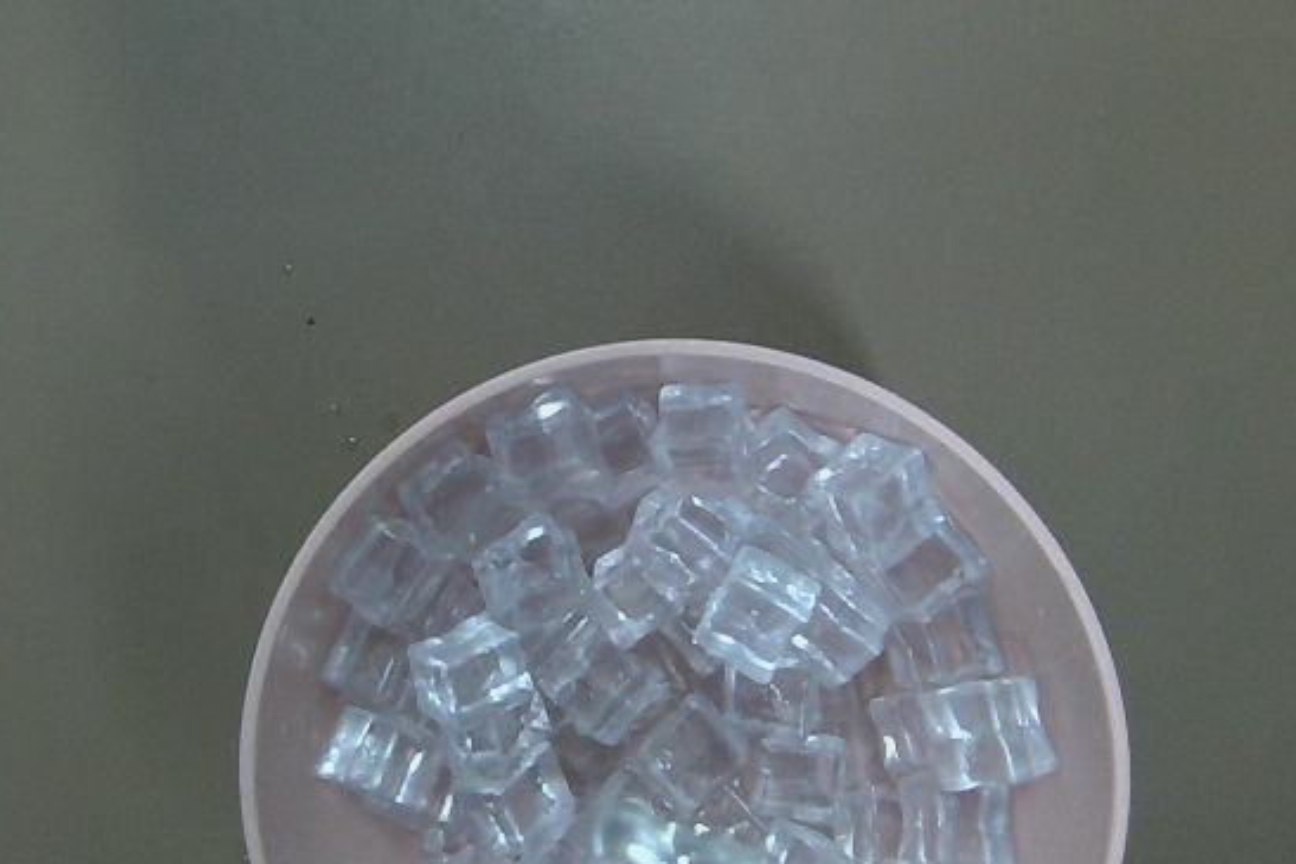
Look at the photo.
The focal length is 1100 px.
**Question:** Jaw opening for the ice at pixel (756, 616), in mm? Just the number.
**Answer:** 22

